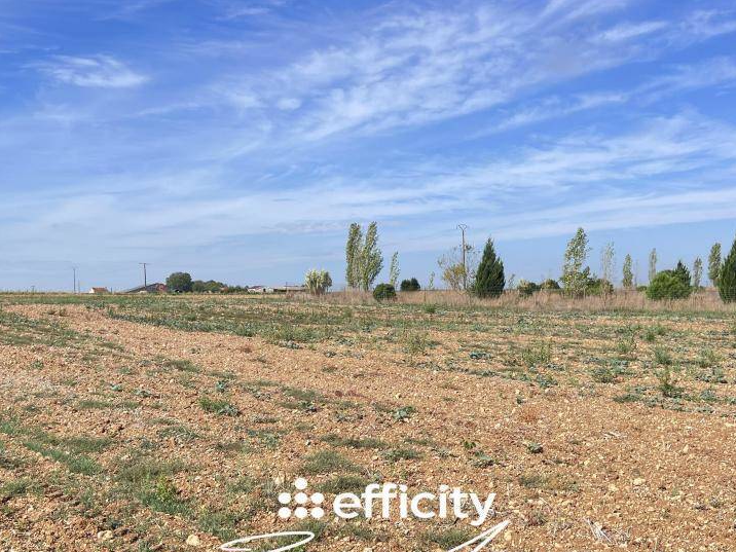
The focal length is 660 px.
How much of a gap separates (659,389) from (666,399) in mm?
743

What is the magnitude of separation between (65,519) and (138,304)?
27422 mm

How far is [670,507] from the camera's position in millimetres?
5186

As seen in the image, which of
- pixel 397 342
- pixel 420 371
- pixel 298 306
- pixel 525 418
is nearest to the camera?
pixel 525 418

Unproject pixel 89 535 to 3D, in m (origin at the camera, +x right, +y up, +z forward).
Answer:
(-2.02, -1.88, 4.63)

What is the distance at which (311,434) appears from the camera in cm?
713

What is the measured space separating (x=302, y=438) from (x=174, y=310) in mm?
21034

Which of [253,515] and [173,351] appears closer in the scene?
[253,515]

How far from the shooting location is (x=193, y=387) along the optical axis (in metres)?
9.57

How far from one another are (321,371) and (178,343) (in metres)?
4.90

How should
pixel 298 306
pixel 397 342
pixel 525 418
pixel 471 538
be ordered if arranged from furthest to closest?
pixel 298 306, pixel 397 342, pixel 525 418, pixel 471 538

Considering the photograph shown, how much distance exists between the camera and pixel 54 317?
66.4 feet

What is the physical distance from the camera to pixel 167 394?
907 centimetres

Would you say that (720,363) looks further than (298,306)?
No

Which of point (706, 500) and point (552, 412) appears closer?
point (706, 500)

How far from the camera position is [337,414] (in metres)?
7.97

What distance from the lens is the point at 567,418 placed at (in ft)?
26.1

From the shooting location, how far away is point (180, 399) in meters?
8.75

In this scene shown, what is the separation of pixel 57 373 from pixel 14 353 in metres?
2.58

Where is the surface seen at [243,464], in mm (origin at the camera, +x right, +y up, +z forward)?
(-1180, -1782, 6126)

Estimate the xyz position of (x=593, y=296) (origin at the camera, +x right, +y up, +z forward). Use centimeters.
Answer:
(1270, -124, 3788)

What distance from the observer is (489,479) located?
5.79 meters

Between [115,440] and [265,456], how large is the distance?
70.6 inches
